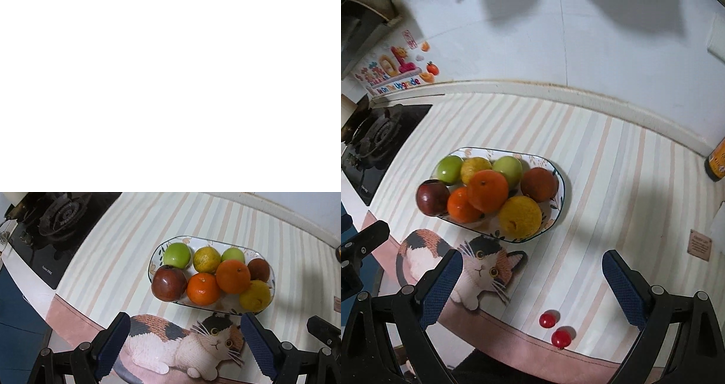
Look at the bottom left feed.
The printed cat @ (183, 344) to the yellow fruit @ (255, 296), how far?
Approximately 16.3 cm
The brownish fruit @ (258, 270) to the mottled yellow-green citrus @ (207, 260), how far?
Approximately 10.8 cm
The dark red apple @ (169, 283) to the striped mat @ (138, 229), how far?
Approximately 22.4 cm
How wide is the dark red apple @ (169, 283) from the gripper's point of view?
Approximately 5.9 cm
